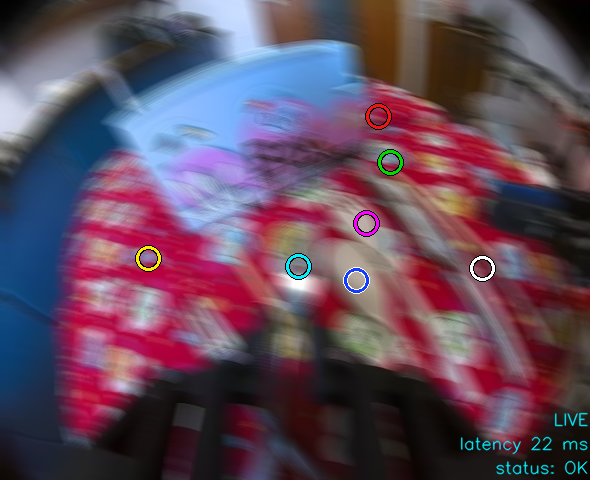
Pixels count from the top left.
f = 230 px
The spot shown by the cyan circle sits 0.140 meters from the camera.
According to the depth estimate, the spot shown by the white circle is 0.115 meters from the camera.
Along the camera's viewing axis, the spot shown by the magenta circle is 0.143 meters out.
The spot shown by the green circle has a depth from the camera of 0.181 meters.
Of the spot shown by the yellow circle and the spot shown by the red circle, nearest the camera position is the spot shown by the yellow circle.
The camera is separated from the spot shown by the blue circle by 0.123 meters.
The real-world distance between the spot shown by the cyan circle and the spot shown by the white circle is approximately 0.130 meters.
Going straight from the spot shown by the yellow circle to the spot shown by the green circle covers 0.232 meters.
